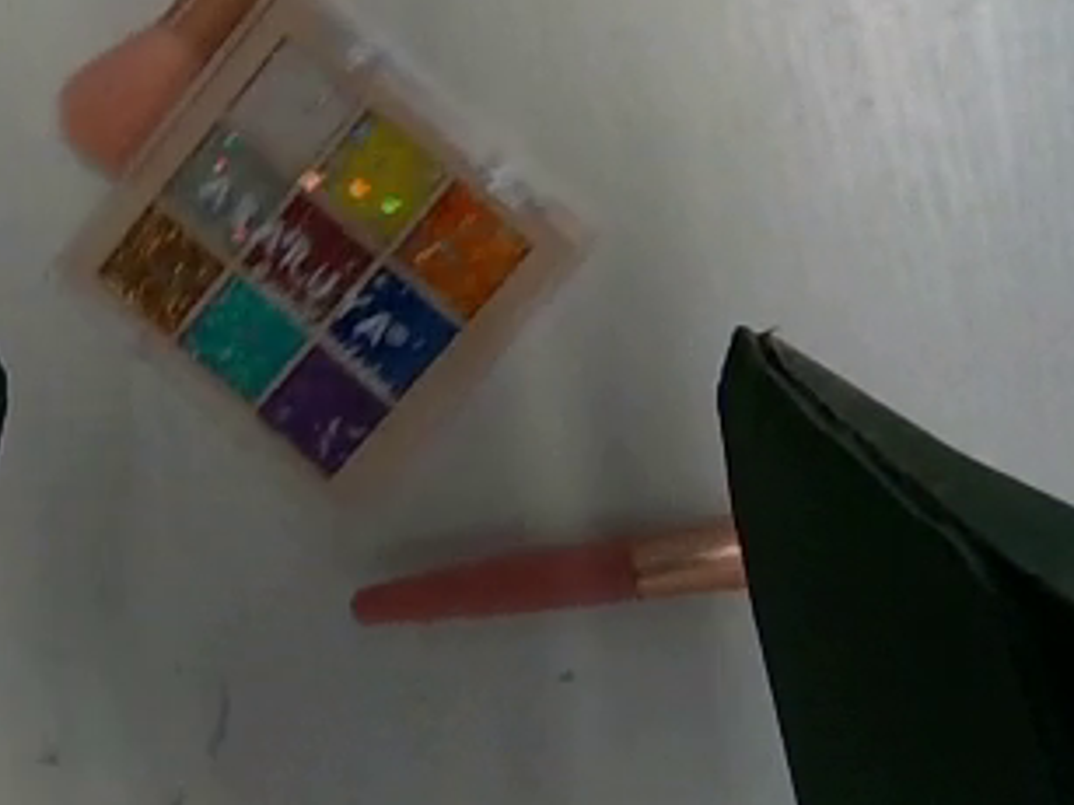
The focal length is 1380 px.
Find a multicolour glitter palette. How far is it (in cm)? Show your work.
Position in the image: (323, 260)
Opposite edges: (172, 117), (473, 379)
Size in pixels = √((473 − 172)² + (379 − 117)²) = 399 px
Actual size ≈ 7.0 cm
Depth = focal length × actual size ÷ size in pixels = 1380 × 7.0 ÷ 399 = 24.2 cm
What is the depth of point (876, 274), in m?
0.23
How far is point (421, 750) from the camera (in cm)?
25.5
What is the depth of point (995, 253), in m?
0.23
